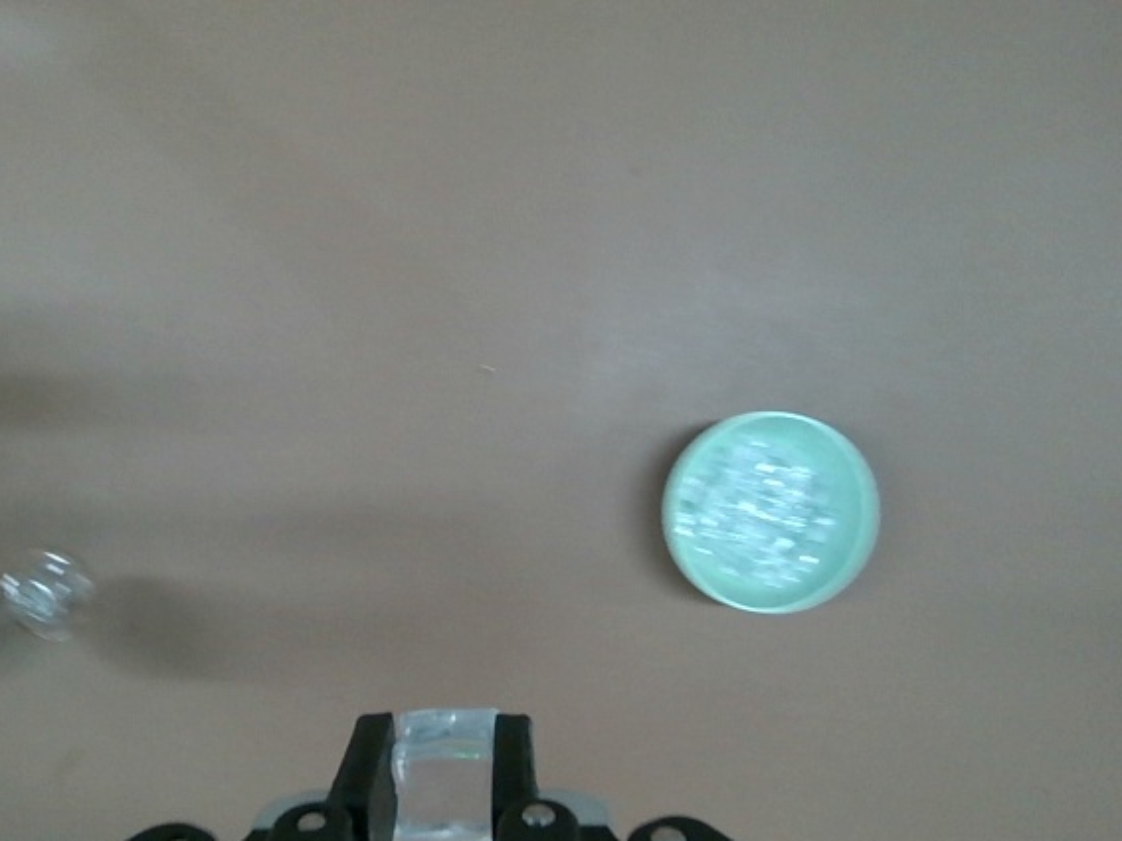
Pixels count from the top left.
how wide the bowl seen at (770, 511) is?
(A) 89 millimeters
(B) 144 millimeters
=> (B)
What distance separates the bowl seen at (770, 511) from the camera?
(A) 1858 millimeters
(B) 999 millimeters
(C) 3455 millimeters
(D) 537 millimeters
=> (D)
